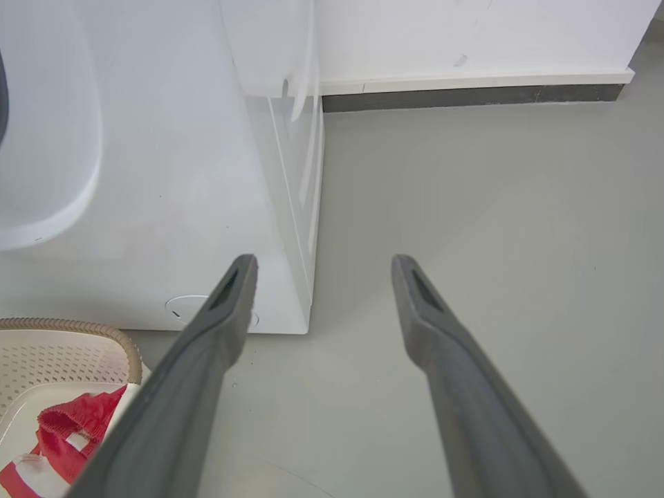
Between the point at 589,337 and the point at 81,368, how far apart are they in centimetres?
67.7

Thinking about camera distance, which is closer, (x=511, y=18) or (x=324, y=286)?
(x=324, y=286)

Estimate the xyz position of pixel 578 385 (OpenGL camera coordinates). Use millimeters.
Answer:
(308, -171, -427)

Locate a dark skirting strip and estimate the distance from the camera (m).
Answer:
(472, 97), 0.795 m

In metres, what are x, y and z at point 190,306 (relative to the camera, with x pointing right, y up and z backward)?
(-0.171, -0.069, -0.405)

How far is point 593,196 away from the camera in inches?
24.23

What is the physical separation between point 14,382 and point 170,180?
0.440 m

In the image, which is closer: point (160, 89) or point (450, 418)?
point (450, 418)

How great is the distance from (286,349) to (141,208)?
29.4 cm

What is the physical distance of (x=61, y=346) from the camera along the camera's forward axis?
0.383 m

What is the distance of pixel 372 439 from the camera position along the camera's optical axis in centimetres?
40.8

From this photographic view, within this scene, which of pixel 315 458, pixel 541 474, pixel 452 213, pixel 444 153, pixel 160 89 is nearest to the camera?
pixel 541 474

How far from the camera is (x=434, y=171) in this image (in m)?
0.689

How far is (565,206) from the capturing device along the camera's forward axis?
23.89 inches

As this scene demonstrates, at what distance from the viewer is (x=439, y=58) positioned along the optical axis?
2.416 ft

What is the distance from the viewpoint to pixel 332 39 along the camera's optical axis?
0.720 m

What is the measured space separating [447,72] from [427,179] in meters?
0.280

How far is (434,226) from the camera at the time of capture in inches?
23.69
